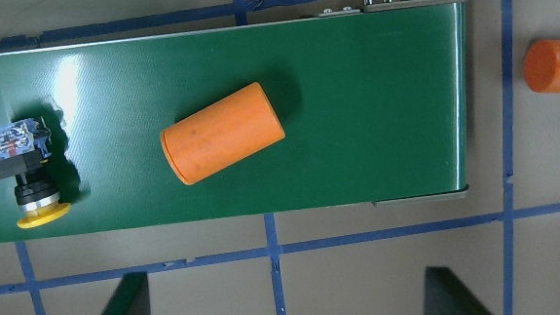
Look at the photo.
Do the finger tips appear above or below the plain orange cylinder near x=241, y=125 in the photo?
The finger tips appear below the plain orange cylinder near x=241, y=125 in the photo.

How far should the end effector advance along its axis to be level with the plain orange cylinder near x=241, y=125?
I'd say 16.8cm.

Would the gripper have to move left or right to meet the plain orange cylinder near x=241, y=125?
Should be left.

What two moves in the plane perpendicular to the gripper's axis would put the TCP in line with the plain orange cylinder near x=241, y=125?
Shift 1.9cm left and 3.3cm up.

